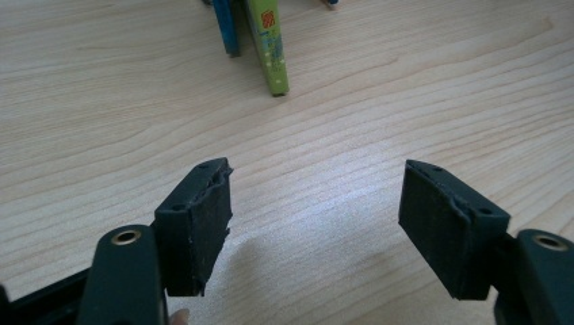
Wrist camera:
What is the distance between the camera and the surface at (467, 221)?
=> 64 mm.
Which lies at a shorter distance from the camera: the surface at (547, 72) or the surface at (330, 126)?
=> The surface at (330, 126).
How far is the surface at (330, 126) located from the surface at (467, 221)?
=> 96 mm.
distance camera the surface at (87, 229)
=> 120 mm.
Figure out whether the surface at (348, 226) or the surface at (494, 279) is nearer the camera.
=> The surface at (494, 279).
Estimate how far from the lens the surface at (203, 129) is.
=> 153 mm.
Give me the direct distance from the surface at (547, 72) to the surface at (348, 226).
=> 168 mm.
So how far is the surface at (203, 129) from the surface at (87, 229)?
=> 68 mm.
